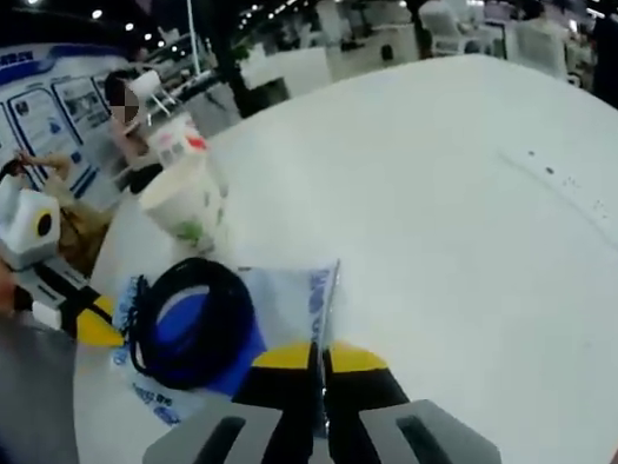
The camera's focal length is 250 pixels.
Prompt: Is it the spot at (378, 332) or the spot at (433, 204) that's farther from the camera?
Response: the spot at (433, 204)

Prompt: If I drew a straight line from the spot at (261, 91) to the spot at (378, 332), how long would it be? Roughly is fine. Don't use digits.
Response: one hundred ninety-three centimetres

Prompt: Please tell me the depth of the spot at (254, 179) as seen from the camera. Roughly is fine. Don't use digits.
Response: thirty centimetres

